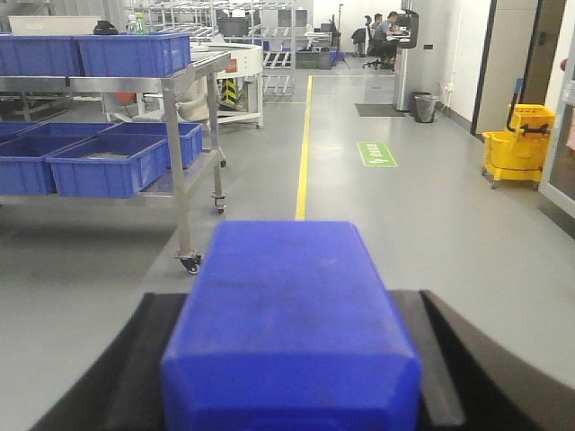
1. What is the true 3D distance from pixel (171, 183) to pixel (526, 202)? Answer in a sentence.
The distance of pixel (171, 183) from pixel (526, 202) is about 2.04 metres.
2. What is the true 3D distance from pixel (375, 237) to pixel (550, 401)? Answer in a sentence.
The distance of pixel (375, 237) from pixel (550, 401) is about 2.28 metres.
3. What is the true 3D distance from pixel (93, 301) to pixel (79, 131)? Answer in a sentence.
The distance of pixel (93, 301) from pixel (79, 131) is about 0.99 metres.
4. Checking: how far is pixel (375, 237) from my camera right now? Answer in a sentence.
From the lens, pixel (375, 237) is about 2.30 metres away.
